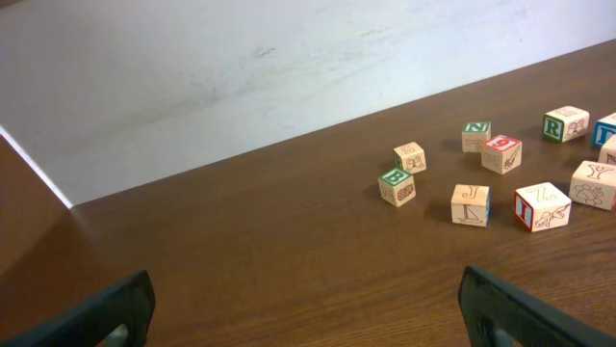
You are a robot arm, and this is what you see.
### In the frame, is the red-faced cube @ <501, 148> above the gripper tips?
Yes.

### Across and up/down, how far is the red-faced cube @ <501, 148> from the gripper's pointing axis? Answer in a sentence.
Move 218 mm to the right and 56 mm down.

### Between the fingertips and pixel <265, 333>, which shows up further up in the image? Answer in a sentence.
The fingertips are further up in the image.

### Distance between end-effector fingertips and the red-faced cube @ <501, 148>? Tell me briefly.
Roughly 341 mm.

